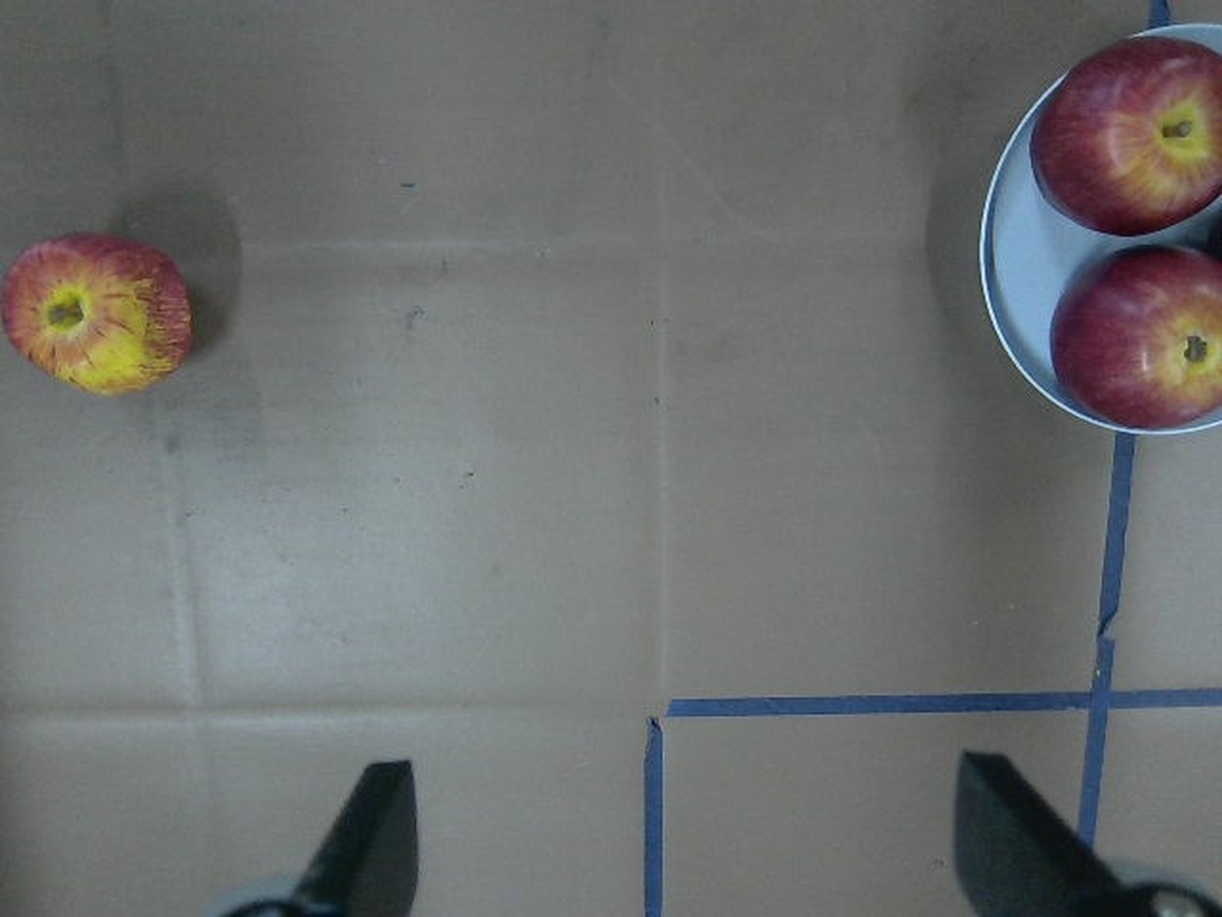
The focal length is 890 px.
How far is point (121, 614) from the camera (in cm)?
46.0
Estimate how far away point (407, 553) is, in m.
0.45
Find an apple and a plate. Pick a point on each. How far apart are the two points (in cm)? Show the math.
Apple: at (96, 306), depth ≈ 36.9 cm
Plate: at (1033, 247), depth ≈ 41.8 cm
Gap across the image ≈ 41.5 cm
Depth gap = 41.8 - 36.9 = 4.9 cm
Straight-line distance = √(gap across the image² + depth gap²) = √(41.5² + 4.9²) = 41.8 cm
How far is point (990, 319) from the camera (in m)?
0.43
